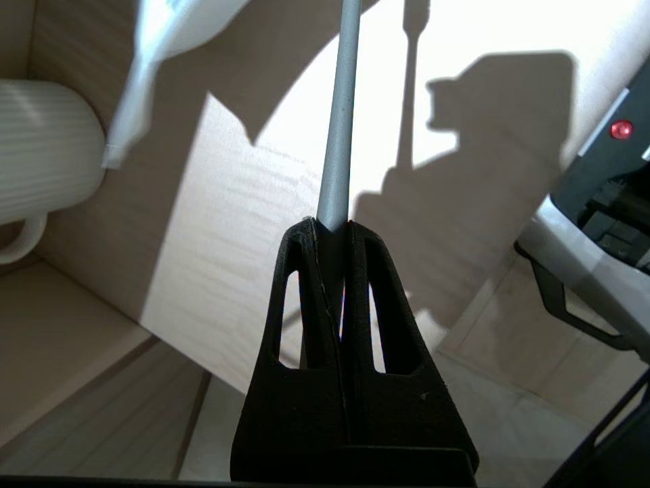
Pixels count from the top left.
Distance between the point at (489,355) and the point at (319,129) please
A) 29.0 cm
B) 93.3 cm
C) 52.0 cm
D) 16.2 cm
B
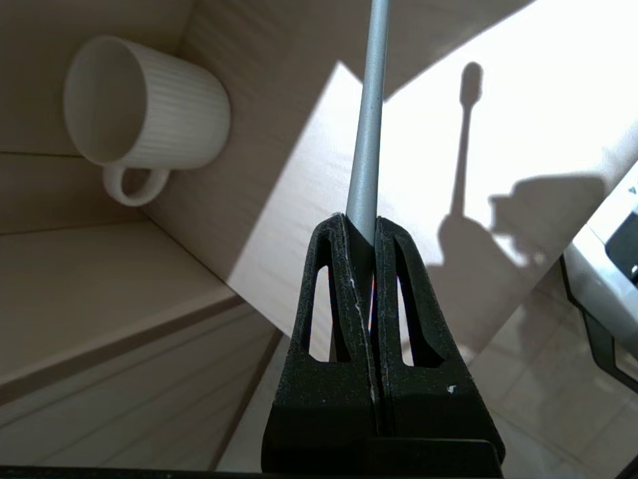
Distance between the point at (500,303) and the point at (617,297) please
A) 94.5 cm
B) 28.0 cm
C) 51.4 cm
C
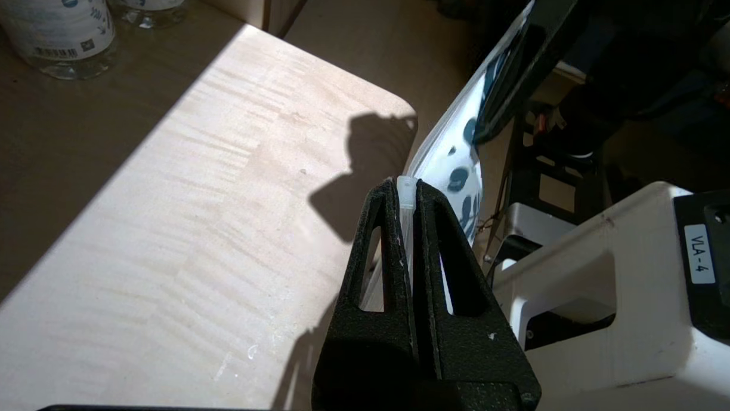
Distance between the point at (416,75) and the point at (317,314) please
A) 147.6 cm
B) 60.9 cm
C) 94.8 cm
A
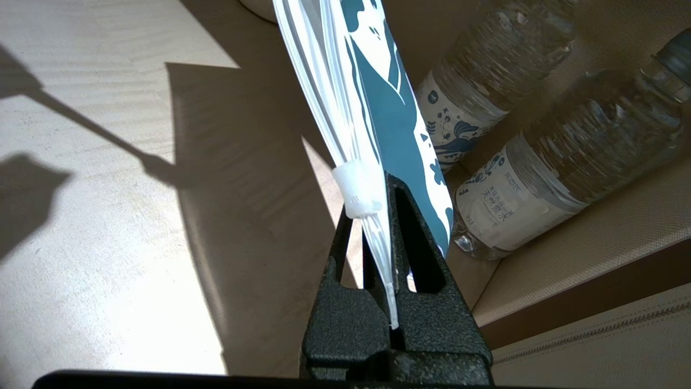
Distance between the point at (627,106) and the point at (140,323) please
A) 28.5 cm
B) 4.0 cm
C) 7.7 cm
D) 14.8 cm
A
